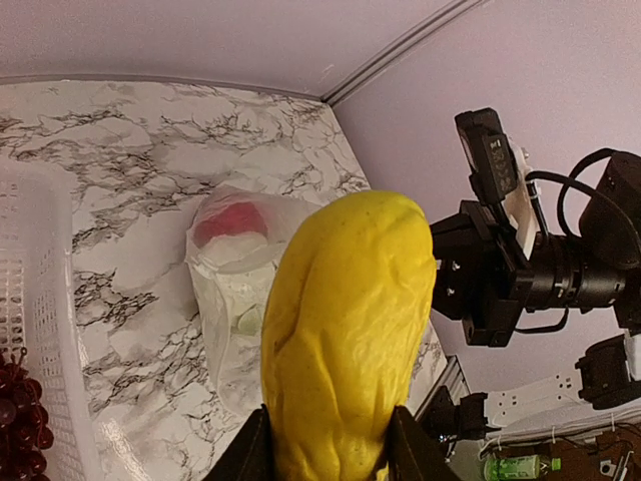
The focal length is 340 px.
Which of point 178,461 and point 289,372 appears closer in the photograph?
point 289,372

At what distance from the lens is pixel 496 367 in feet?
2.385

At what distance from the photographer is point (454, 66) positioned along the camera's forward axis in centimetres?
63.1

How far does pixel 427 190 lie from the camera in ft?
2.405

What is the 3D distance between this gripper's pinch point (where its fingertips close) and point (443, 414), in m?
0.610

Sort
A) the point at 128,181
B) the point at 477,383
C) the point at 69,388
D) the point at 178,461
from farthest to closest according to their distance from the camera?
the point at 477,383
the point at 128,181
the point at 178,461
the point at 69,388

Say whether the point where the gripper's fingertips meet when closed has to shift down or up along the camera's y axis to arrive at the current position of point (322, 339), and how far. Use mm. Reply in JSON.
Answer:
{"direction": "up", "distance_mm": 33}

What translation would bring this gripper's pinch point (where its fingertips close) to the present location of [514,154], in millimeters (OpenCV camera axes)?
(105, -105, 74)

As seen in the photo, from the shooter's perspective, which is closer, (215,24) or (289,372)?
(289,372)

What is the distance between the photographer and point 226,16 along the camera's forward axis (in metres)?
0.415

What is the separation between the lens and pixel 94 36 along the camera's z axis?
12.43 inches

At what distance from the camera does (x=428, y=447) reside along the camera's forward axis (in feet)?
0.215

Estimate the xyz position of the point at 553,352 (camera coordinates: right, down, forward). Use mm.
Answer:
(522, 241, 633)

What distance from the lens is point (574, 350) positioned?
601mm

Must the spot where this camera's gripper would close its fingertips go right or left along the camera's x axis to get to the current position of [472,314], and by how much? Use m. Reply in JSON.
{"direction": "right", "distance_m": 0.098}

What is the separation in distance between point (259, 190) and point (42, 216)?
1.122 feet

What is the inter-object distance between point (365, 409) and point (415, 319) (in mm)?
25

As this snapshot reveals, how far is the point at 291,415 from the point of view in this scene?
0.072 meters

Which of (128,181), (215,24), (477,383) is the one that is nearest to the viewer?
(128,181)

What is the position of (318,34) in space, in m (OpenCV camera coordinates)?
(-0.015, -0.402, 0.553)

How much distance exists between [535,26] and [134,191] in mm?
782

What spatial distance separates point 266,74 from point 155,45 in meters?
0.260

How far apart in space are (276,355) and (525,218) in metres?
0.178

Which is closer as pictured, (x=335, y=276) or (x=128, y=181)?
(x=335, y=276)

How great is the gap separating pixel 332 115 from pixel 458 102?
302 mm

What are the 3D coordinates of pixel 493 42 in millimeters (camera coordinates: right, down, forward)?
(353, -433, 566)

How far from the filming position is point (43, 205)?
20.4 cm
